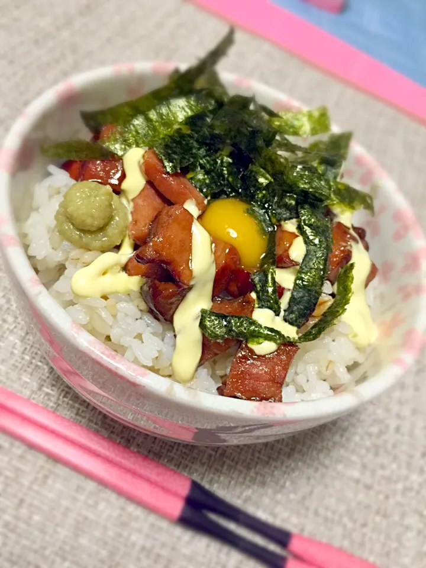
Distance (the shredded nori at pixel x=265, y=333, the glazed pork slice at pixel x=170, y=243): 4.1 cm
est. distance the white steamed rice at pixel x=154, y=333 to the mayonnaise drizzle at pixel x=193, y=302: 1.9 cm
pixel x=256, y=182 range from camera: 27.1 cm
